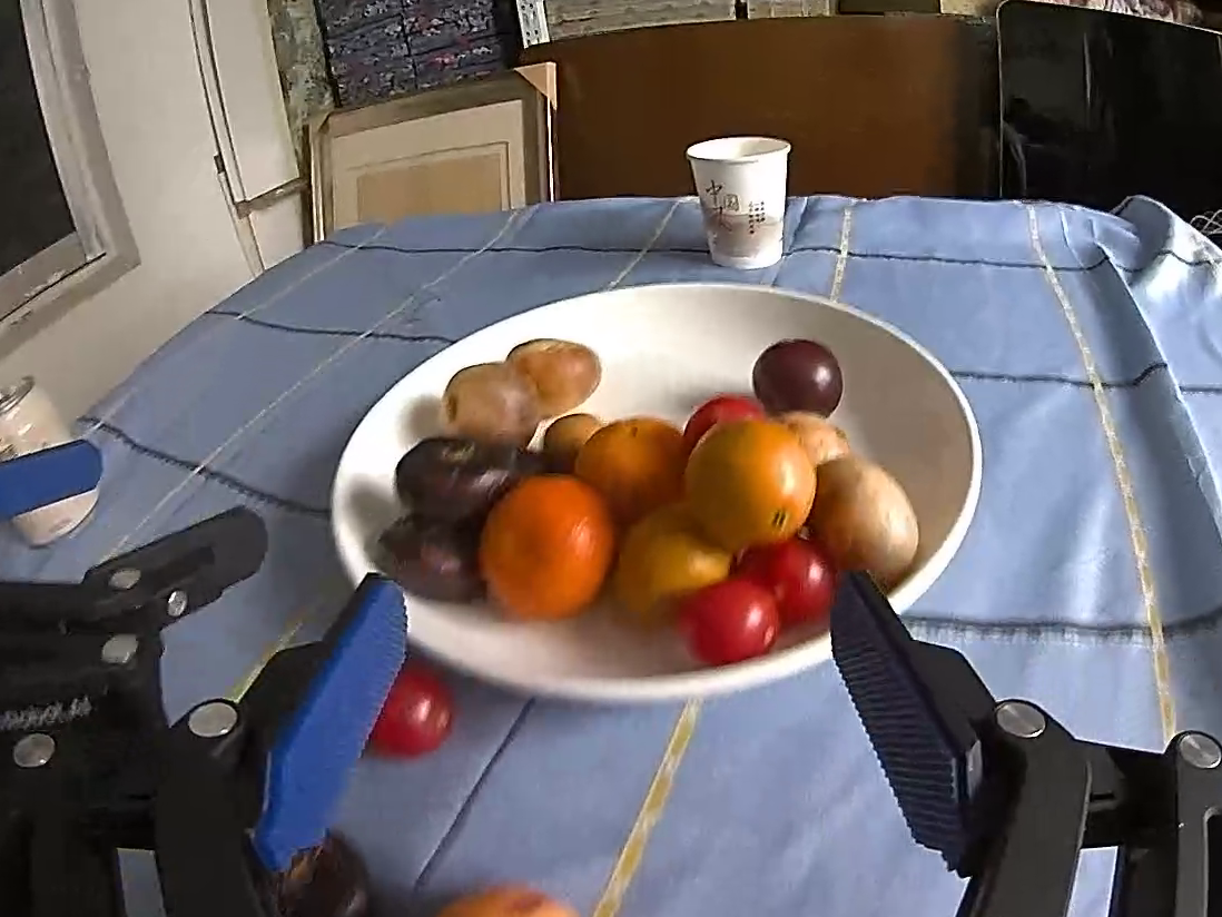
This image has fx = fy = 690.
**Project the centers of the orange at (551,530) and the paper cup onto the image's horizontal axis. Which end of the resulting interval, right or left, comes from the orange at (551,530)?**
left

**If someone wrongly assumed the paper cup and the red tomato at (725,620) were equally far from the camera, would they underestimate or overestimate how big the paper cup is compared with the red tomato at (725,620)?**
underestimate

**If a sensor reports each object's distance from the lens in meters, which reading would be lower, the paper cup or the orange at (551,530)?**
the orange

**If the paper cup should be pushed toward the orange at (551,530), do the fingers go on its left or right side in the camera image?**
right

